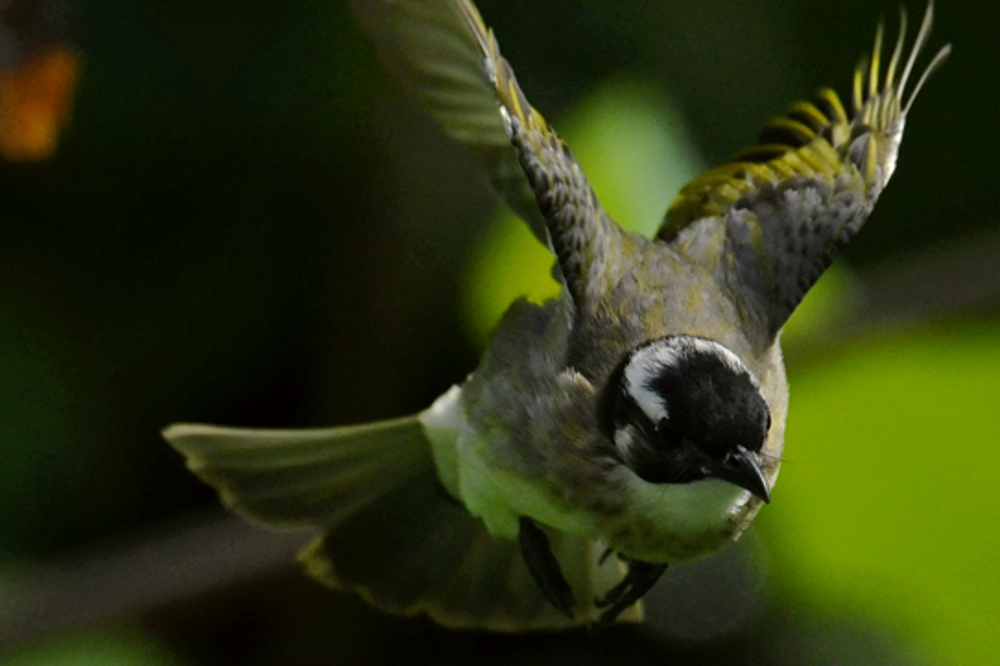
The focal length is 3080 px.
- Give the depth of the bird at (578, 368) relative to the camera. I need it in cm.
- 51.5cm
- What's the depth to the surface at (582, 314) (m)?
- 0.513m
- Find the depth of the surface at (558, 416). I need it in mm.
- 511mm
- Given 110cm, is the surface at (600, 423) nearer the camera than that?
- yes
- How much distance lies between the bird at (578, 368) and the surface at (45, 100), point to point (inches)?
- 6.8in
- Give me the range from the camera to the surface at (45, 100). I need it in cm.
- 64.2cm
